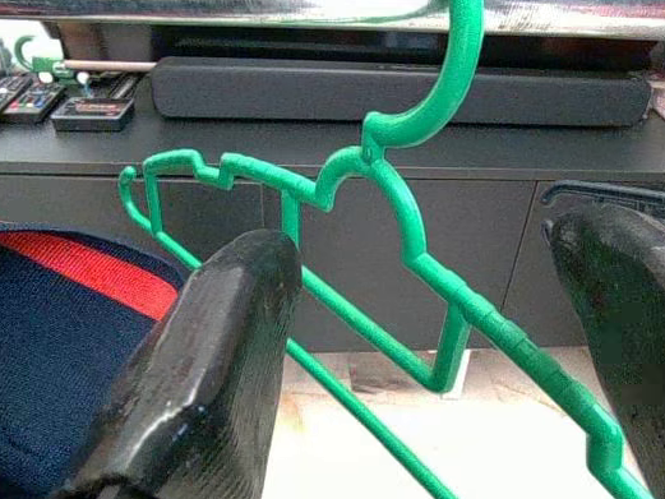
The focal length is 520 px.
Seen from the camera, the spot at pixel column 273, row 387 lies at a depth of 3 in.
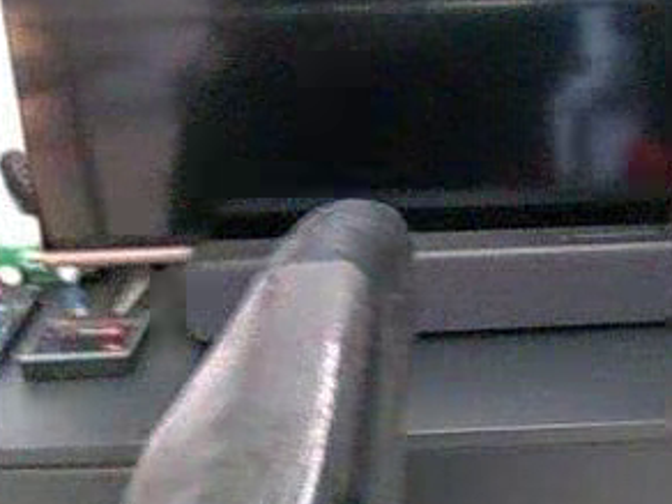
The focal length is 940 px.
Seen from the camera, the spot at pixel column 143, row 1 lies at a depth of 33 in.
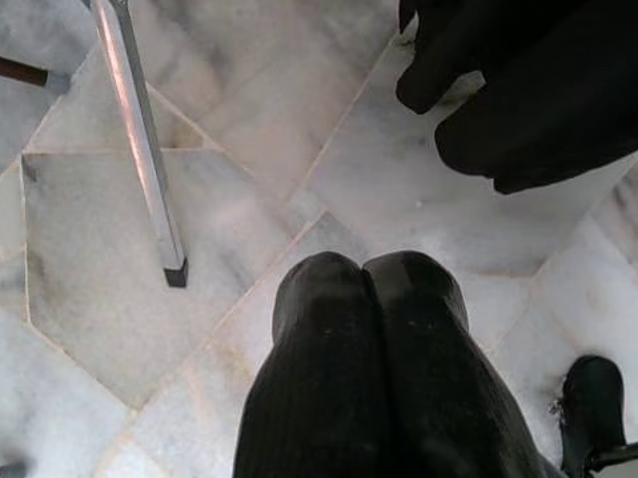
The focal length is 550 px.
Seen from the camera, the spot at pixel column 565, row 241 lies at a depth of 27 in.
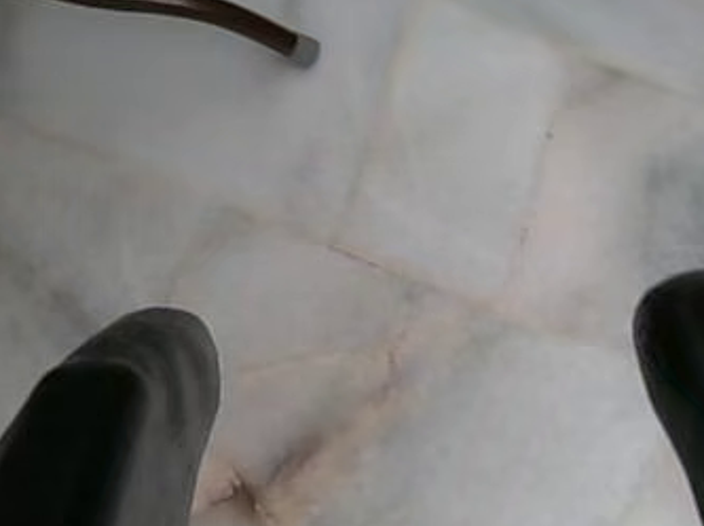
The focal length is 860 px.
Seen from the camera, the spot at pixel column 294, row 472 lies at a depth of 26 in.
